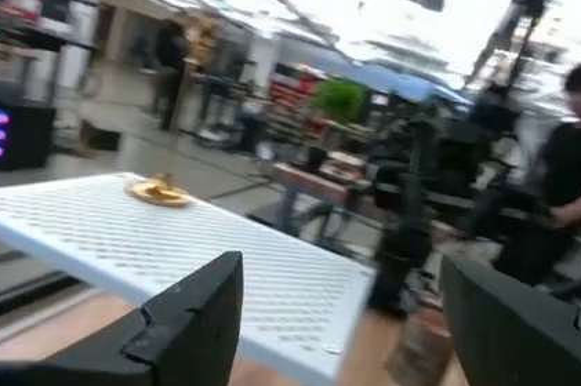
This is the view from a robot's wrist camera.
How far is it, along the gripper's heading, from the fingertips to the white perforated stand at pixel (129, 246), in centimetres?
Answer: around 22.3 cm
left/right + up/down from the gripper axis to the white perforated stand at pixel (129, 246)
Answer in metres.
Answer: 0.148 m left; 0.096 m down
